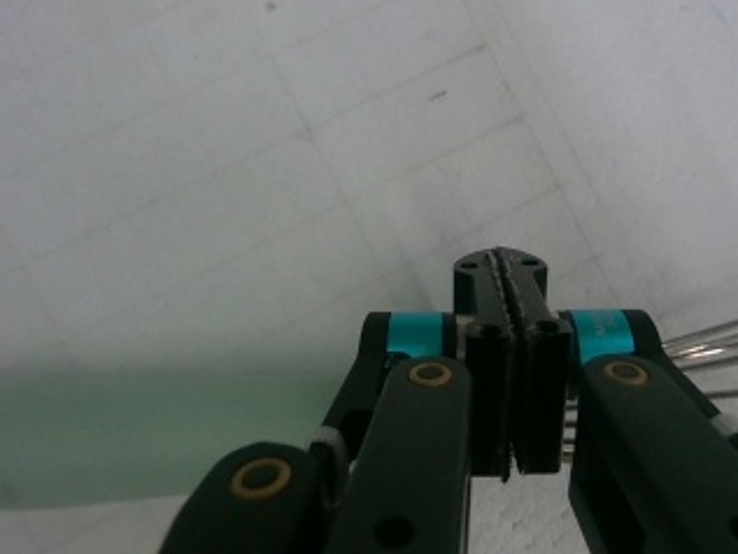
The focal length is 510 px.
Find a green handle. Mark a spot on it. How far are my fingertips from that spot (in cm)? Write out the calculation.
Where the fingertips would meet: at (481, 303), depth ≈ 11.2 cm
Green handle: at (124, 438), depth ≈ 11.1 cm
Ahead = object depth - fingertip depth = 11.1 - 11.2 = -0.1 cm
Right of the fingertips ≈ -7.9 cm
Down from the fingertips ≈ 3.0 cm
Straight-line distance = √(ahead² + right² + down²) = √((-0.1)² + (-7.9)² + 3.0²) = 8.5 cm
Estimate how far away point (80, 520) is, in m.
0.110
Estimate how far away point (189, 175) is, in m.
0.114
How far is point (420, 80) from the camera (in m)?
0.119
